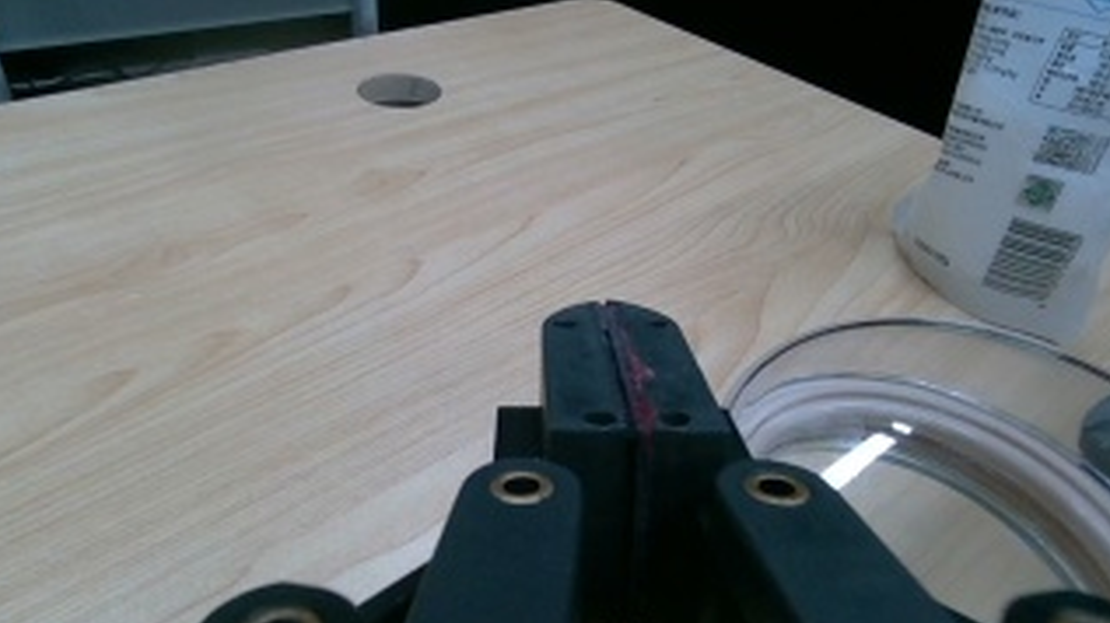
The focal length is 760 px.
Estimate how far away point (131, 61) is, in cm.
148.5
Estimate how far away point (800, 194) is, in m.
0.40
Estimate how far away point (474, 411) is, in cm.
25.8
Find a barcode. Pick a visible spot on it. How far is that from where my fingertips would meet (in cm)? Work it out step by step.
Where the fingertips would meet: at (594, 376), depth ≈ 11.4 cm
Barcode: at (1031, 260), depth ≈ 30.3 cm
Forward = object depth − fingertip depth = 30.3 − 11.4 = 18.9 cm
Right of the fingertips ≈ 19.1 cm
Down from the fingertips ≈ -3.4 cm
Straight-line distance = √(forward² + right² + down²) = √(18.9² + 19.1² + (-3.4)²) = 27.1 cm
